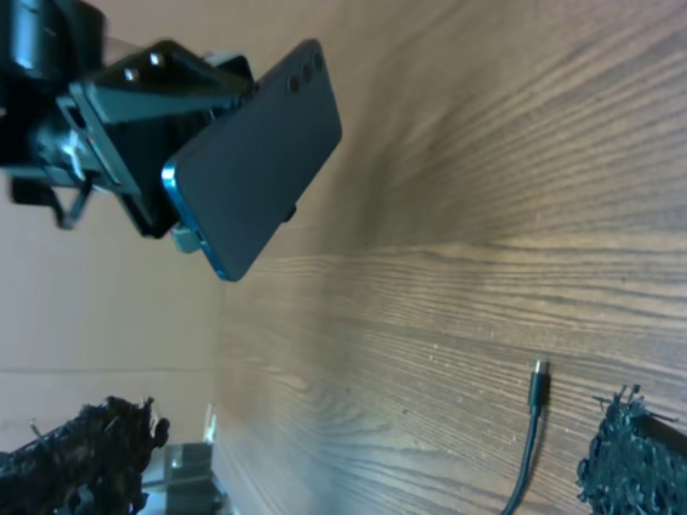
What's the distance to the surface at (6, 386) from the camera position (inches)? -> About 37.9 in
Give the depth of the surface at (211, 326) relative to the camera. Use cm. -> About 104.9 cm
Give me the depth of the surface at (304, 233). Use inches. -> About 25.0 in
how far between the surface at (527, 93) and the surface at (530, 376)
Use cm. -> About 19.2 cm
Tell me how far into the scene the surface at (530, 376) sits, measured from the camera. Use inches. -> About 11.5 in
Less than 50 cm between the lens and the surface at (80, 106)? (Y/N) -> Y
